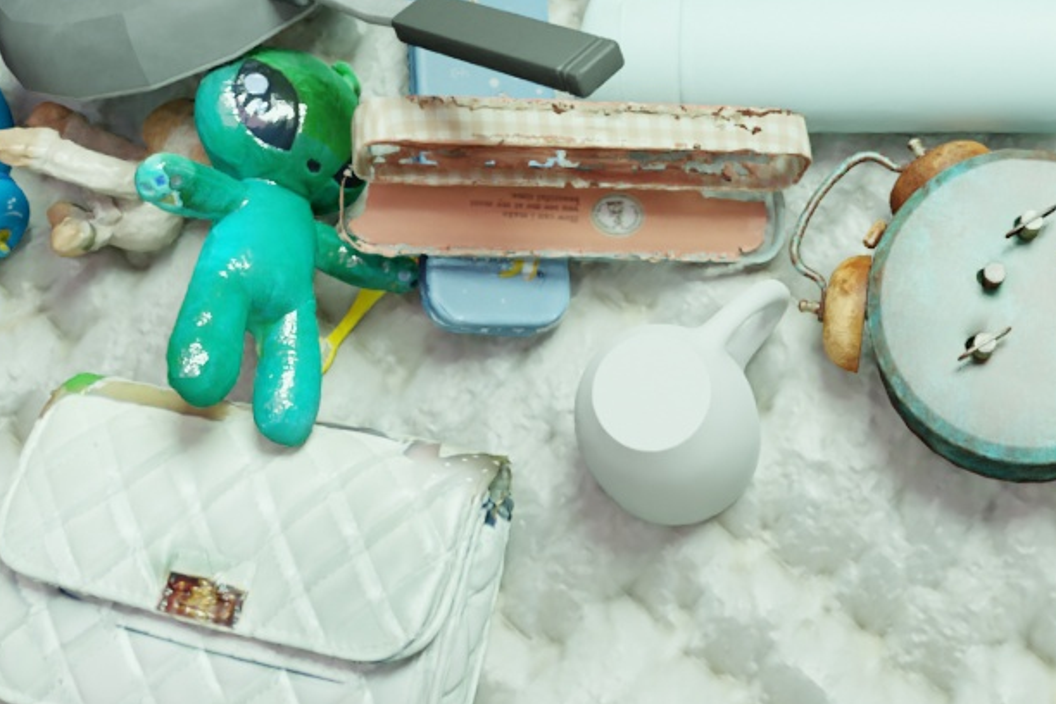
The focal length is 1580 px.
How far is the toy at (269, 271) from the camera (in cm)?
64.2
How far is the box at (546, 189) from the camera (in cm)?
63.1
